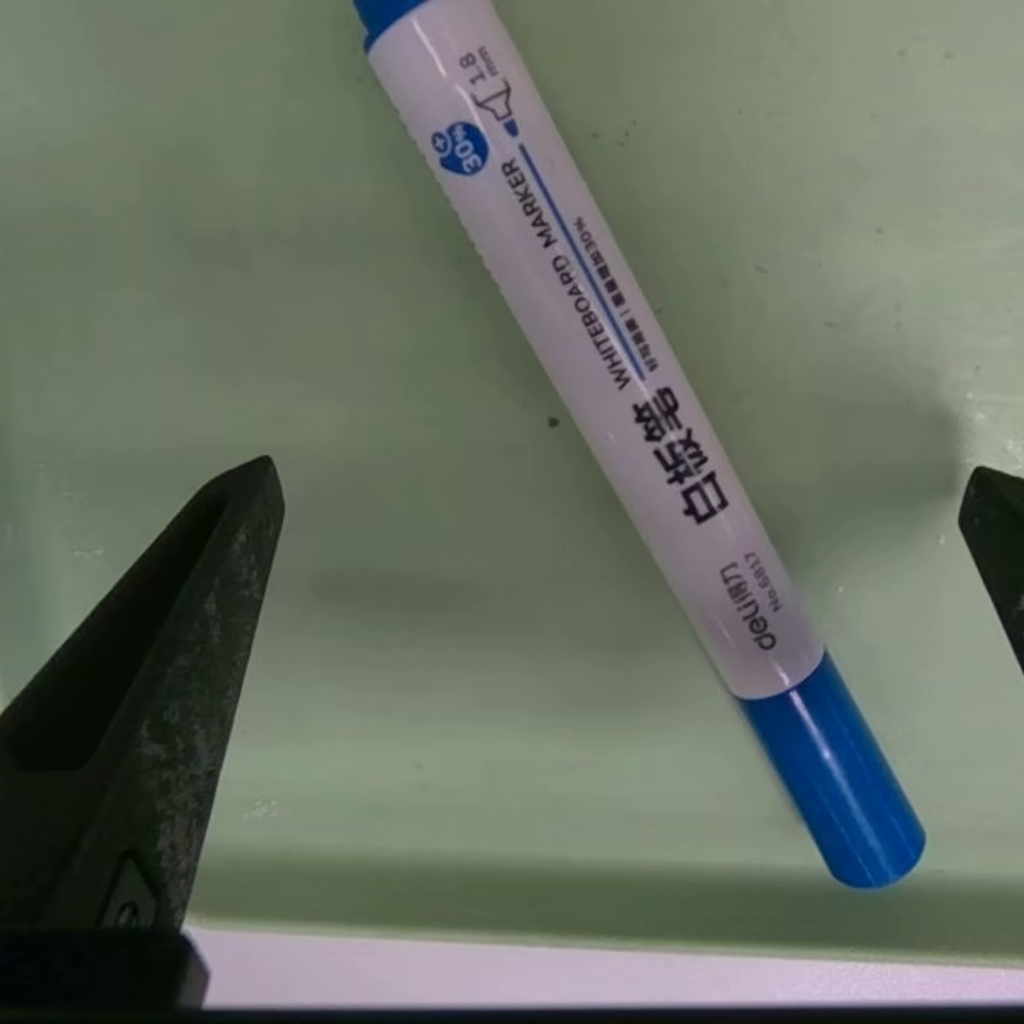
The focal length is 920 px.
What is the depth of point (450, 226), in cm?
12.8
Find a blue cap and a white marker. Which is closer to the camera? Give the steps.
Blue cap: pixel (824, 751), depth ≈ 13.4 cm
White marker: pixel (438, 44), depth ≈ 10.6 cm
Comparison: 10.6 < 13.4
Answer: white marker
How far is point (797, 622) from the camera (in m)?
0.131
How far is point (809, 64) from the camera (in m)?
0.118
